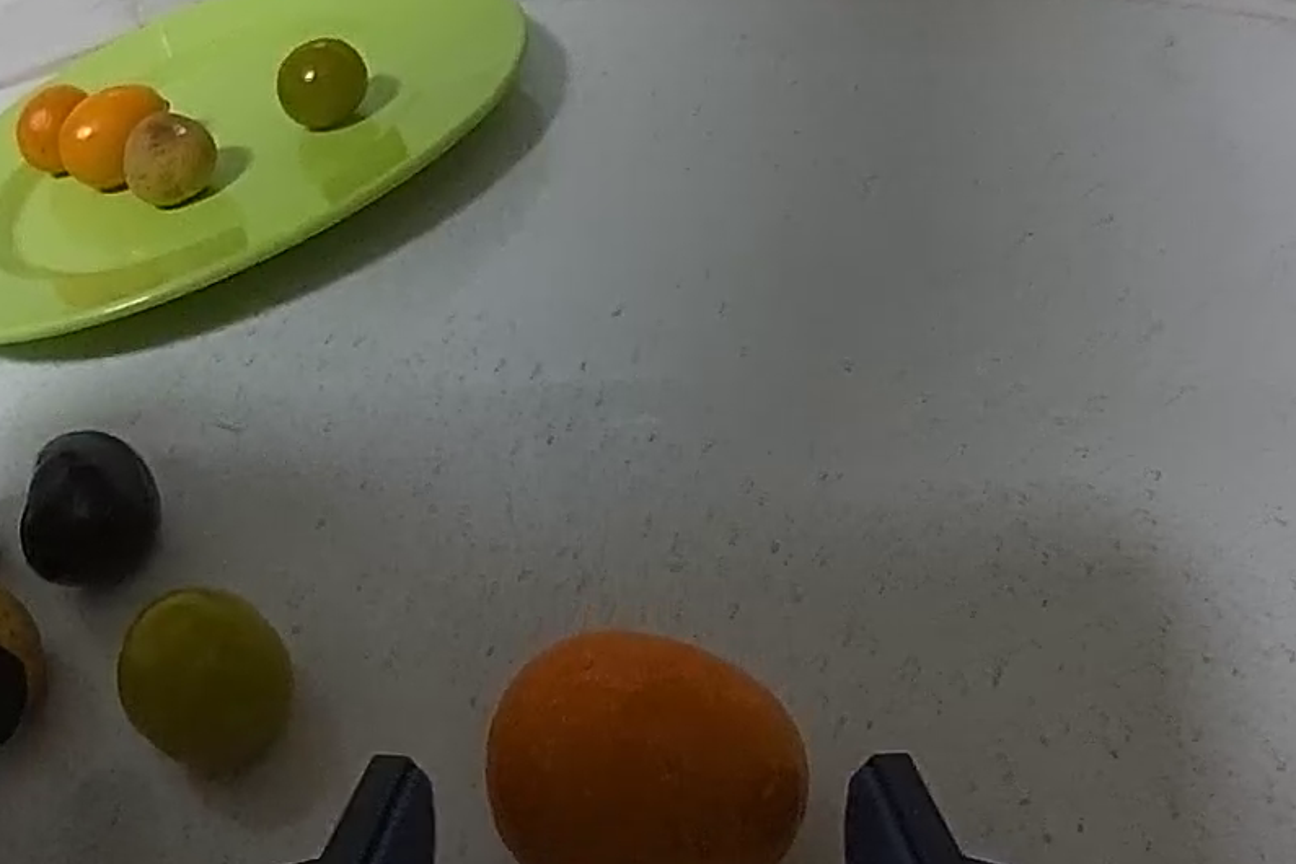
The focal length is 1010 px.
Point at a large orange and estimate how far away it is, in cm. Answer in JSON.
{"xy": [646, 771], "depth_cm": 10.7}
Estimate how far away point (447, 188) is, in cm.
25.5
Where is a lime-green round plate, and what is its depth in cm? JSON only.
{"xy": [4, 250], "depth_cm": 25.7}
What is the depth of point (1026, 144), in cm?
24.8
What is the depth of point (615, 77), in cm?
28.9
